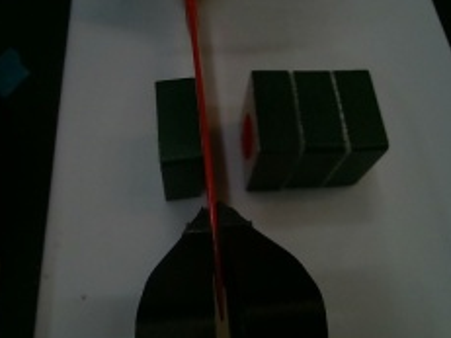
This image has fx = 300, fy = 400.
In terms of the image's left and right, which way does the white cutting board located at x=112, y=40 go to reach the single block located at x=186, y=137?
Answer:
Right
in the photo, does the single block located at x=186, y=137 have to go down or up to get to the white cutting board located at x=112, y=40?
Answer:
Up
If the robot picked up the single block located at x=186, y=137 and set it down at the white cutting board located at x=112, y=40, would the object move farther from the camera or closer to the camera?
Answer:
Farther
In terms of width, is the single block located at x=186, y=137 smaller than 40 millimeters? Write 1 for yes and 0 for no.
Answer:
1
